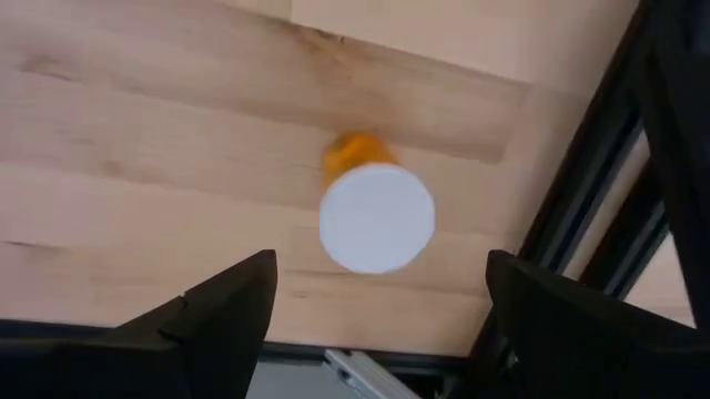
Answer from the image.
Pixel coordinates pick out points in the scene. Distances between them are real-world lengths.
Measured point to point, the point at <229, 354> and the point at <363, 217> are 2.8 inches apart.
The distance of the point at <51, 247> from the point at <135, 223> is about 2.0 inches.
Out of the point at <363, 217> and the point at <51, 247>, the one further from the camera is the point at <51, 247>.
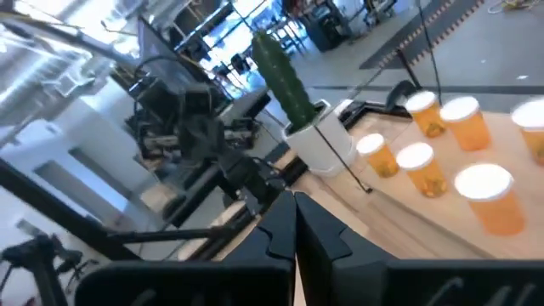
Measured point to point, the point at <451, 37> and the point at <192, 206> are 108.6 inches apart.
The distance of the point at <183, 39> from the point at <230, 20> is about 32.1 inches.
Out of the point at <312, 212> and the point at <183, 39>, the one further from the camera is the point at <183, 39>.
